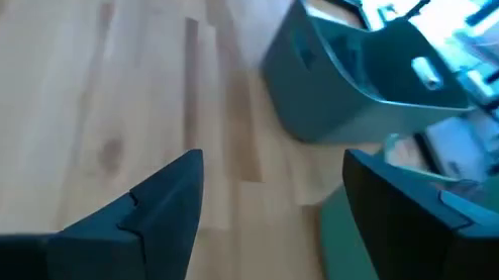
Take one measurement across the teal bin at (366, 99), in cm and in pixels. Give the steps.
Physical span ≈ 24.8 cm
Opposite edges: (270, 48), (450, 116)
Span in the image = √((450 - 270)² + (116 - 48)²) = 192 px
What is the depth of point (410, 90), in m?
0.526
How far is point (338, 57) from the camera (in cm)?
52.7
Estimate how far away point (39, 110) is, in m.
0.274
